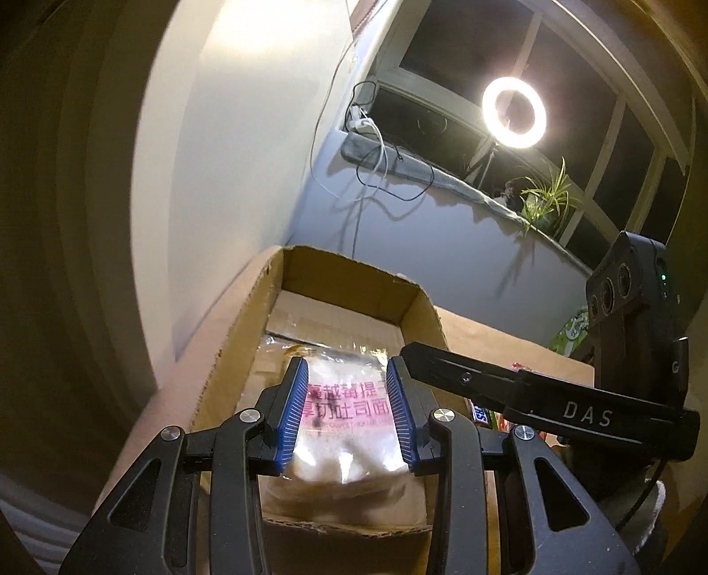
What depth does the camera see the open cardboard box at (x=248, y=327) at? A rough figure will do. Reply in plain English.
20 cm or so.
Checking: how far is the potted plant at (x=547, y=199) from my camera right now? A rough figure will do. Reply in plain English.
Depth: 68 cm.
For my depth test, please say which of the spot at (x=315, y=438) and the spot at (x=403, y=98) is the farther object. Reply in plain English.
The spot at (x=403, y=98) is the farther one.
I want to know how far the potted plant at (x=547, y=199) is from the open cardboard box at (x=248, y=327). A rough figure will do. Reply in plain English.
About 94 cm apart.
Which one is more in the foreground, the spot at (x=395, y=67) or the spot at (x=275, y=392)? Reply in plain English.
I'd say the spot at (x=275, y=392).
